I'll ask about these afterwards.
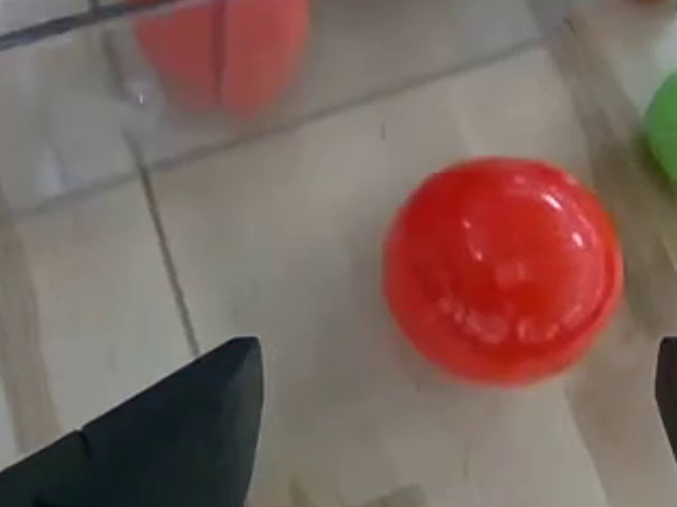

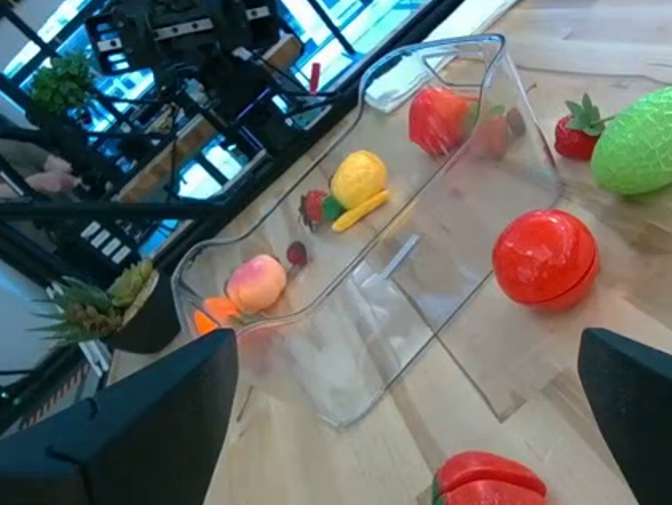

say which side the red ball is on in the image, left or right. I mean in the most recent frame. right
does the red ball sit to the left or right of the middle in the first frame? right
